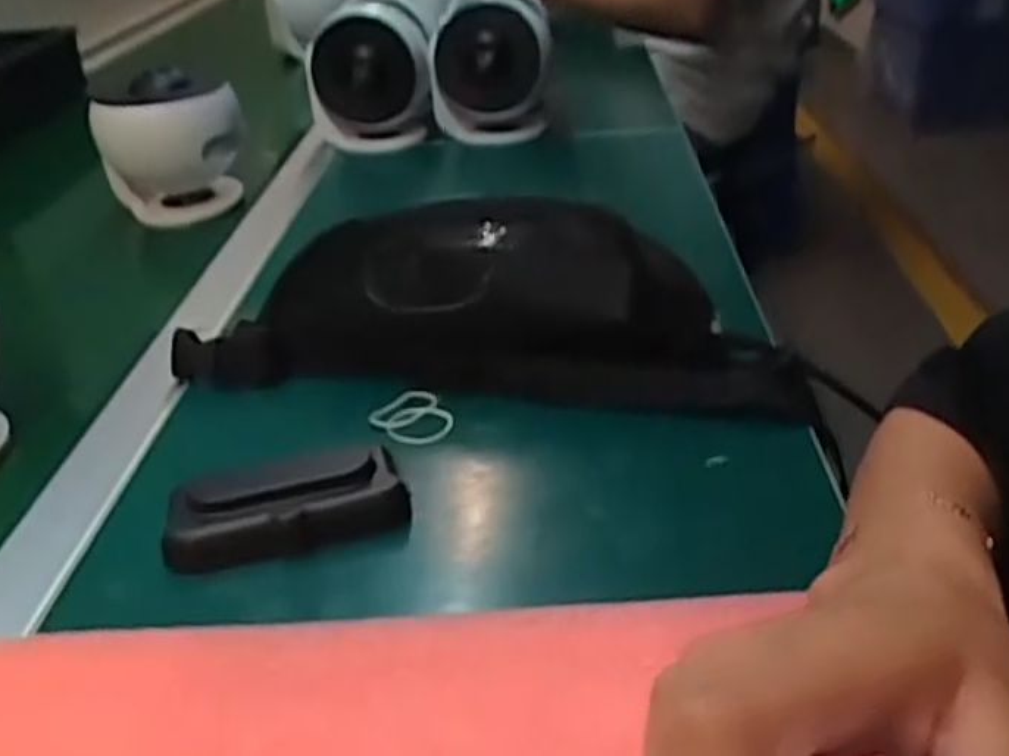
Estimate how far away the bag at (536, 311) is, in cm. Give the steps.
Opposite edges: (171, 339), (804, 379)
Actual span ≈ 37.2 cm
Apparent span = √((804 - 171)² + (379 - 339)²) = 634 px
Focal length ≈ 970 px
Depth = focal length × actual span / apparent span = 970 × 37.2 / 634 = 56.9 cm
